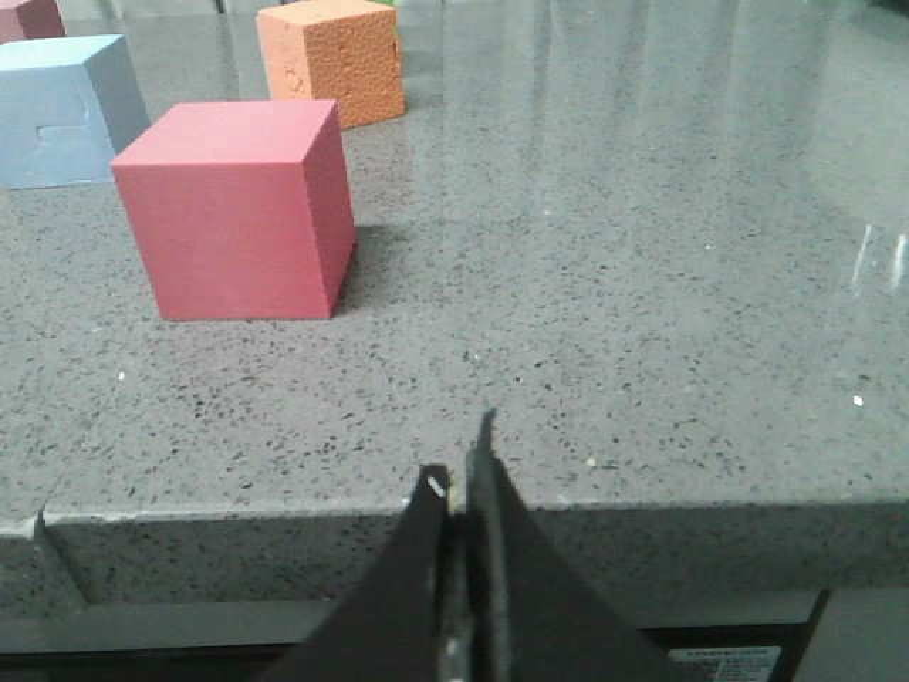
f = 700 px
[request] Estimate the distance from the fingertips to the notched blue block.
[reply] 327 millimetres
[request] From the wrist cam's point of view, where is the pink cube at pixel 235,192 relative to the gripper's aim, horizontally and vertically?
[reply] 73 millimetres to the left, 31 millimetres up
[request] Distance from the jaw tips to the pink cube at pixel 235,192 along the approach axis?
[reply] 127 millimetres
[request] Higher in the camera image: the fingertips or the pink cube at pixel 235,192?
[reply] the pink cube at pixel 235,192
